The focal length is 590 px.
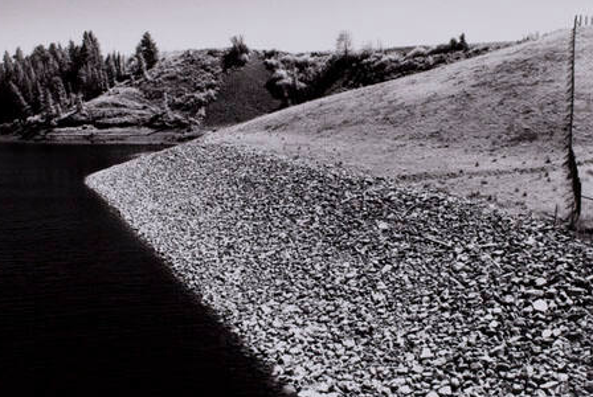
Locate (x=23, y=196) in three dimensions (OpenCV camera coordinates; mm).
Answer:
(-27384, -195, 58591)

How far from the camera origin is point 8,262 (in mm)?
35500

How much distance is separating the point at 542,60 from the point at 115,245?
149 feet

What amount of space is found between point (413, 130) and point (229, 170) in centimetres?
1655

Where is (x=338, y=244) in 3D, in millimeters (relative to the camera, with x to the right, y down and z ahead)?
(2130, 2351, 30690)

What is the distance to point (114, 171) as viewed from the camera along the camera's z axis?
2814 inches

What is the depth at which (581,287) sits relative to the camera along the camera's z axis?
68.0ft

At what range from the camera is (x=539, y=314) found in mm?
20234

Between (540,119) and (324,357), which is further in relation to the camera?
(540,119)

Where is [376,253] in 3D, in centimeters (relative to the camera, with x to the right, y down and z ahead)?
(380, 262, 2847)

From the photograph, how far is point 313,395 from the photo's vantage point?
1972 centimetres

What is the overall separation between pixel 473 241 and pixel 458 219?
2964mm

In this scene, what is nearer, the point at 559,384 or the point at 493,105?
the point at 559,384

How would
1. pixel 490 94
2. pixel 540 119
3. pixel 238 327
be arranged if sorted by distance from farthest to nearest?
pixel 490 94, pixel 540 119, pixel 238 327

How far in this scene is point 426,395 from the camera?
1841cm

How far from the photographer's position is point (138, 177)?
62599 millimetres

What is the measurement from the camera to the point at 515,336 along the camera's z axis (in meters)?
19.7

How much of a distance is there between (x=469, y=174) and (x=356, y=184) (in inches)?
276

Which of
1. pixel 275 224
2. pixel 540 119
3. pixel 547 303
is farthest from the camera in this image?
pixel 540 119

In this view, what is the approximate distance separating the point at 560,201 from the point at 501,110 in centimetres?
2320

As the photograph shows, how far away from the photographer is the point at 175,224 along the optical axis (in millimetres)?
42907

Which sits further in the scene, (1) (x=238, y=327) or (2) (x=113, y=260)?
(2) (x=113, y=260)

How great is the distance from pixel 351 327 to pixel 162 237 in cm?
2088
